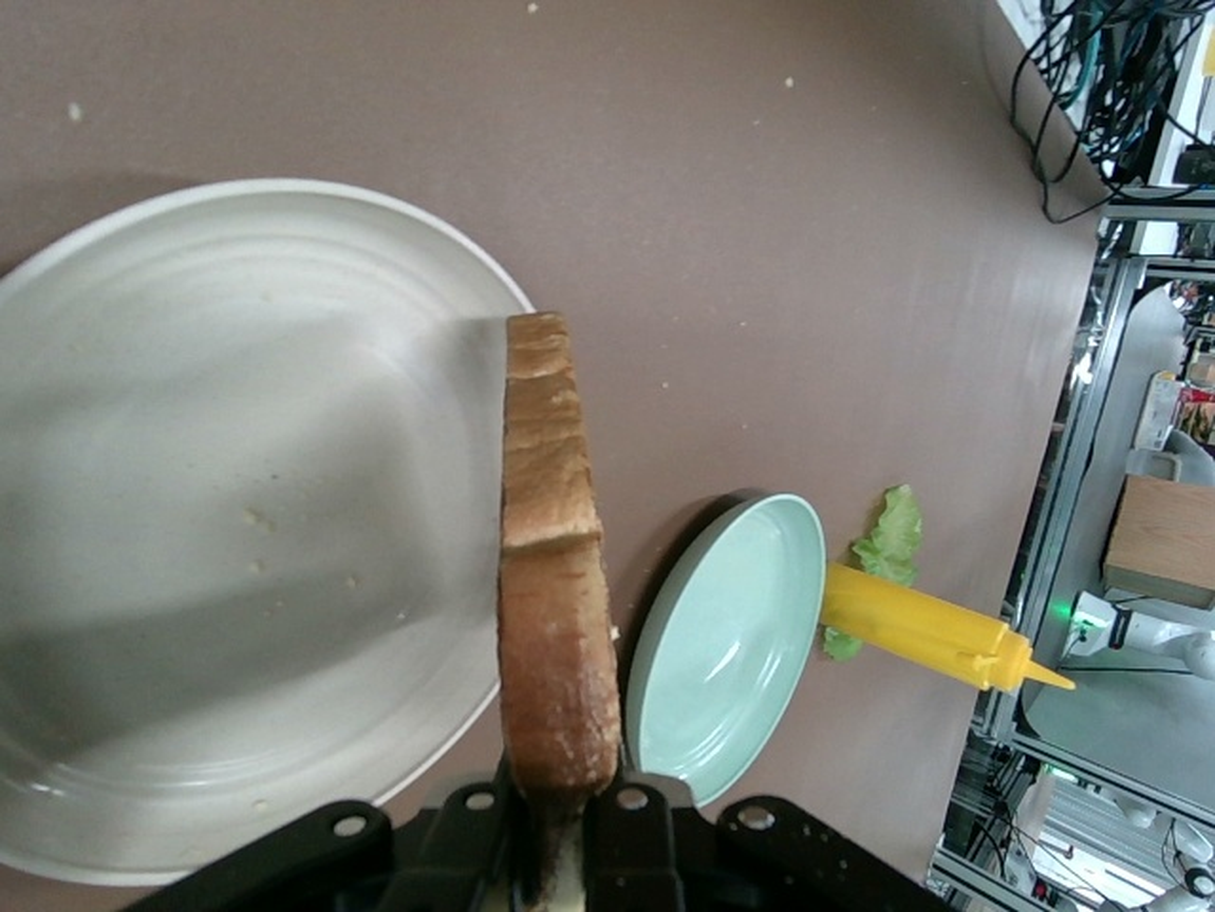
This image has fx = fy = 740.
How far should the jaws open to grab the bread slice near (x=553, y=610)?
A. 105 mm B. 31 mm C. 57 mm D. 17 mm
D
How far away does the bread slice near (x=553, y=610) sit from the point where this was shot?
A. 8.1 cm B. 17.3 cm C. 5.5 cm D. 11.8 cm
D
